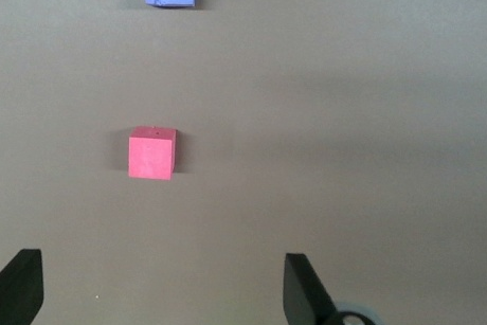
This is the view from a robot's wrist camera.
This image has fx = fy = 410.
Give a pixel on a red-pink cube, and its distance along the optical axis in cm. Don't guess: give "skip" if it isn't shown.

x=151, y=154, 57.1 centimeters

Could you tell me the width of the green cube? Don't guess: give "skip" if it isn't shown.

skip

